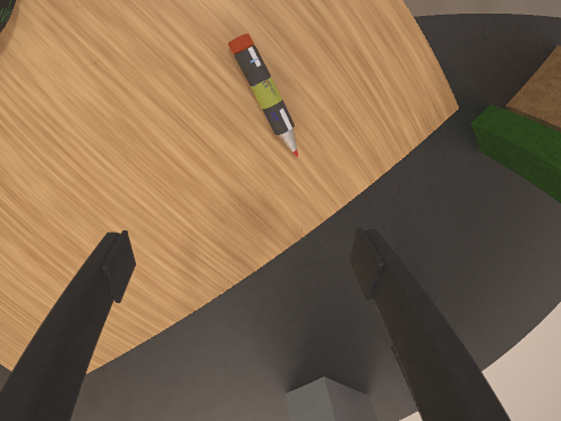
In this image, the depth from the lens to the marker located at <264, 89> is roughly 17 cm.
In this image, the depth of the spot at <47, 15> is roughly 12 cm.
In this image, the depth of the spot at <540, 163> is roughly 67 cm.
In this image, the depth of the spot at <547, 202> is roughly 132 cm.
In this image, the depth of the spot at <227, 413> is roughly 192 cm.
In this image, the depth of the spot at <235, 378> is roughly 159 cm.
